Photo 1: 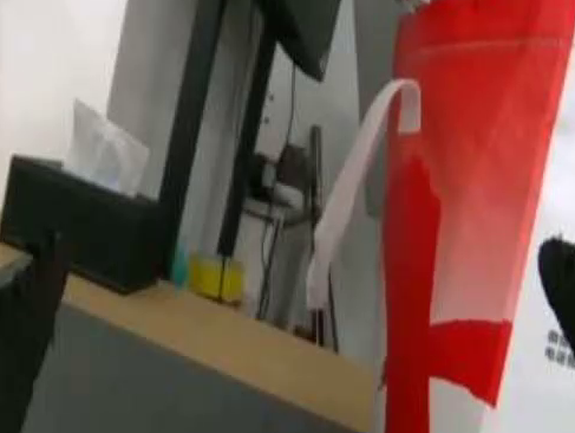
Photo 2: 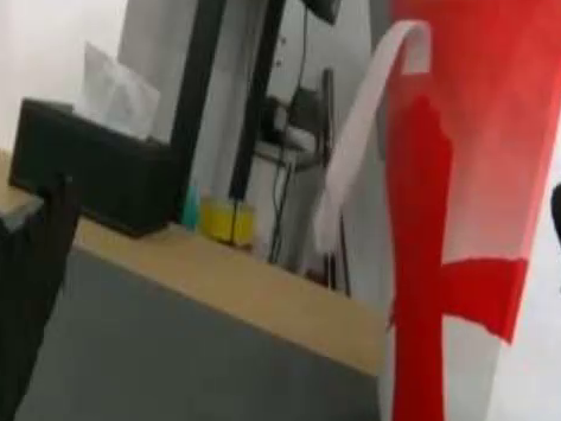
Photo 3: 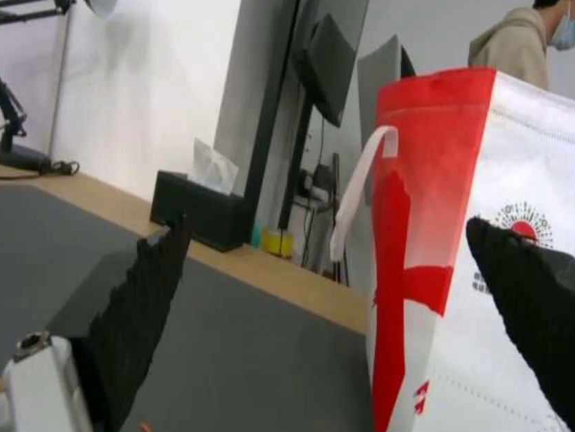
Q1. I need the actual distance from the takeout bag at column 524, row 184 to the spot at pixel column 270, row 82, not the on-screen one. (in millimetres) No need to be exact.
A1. approx 875 millimeters

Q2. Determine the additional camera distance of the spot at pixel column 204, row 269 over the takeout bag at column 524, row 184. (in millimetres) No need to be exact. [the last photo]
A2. 405 millimeters.

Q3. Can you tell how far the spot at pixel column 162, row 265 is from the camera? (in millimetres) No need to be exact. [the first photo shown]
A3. Depth: 888 millimeters.

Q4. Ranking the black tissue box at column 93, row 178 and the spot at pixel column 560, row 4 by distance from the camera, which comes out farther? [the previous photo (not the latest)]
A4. The black tissue box at column 93, row 178 sits farther back.

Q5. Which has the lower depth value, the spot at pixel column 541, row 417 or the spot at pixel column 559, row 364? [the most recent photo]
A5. Closer: the spot at pixel column 559, row 364

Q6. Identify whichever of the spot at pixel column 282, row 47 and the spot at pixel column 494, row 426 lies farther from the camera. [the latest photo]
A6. The spot at pixel column 282, row 47 sits farther back.

